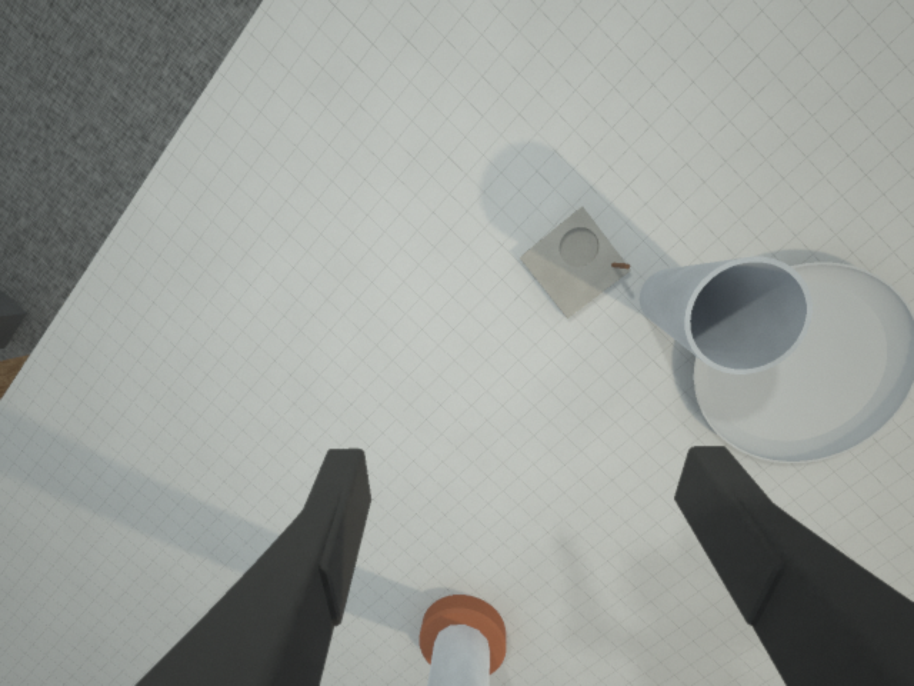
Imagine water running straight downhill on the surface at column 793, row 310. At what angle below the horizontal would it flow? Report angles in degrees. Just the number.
85
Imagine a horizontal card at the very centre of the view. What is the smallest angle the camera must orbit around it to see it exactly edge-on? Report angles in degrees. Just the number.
76
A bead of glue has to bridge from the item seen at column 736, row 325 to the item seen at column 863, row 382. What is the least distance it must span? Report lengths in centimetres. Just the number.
0.9
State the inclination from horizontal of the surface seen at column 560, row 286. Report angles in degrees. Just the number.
0
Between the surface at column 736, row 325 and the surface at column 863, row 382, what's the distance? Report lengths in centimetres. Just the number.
15.9
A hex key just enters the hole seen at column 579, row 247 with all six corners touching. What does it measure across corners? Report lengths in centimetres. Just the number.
3.2
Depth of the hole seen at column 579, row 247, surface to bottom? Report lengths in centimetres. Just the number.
0.6
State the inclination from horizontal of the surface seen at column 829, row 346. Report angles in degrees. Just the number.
0
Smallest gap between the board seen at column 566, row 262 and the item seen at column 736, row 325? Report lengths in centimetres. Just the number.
1.7
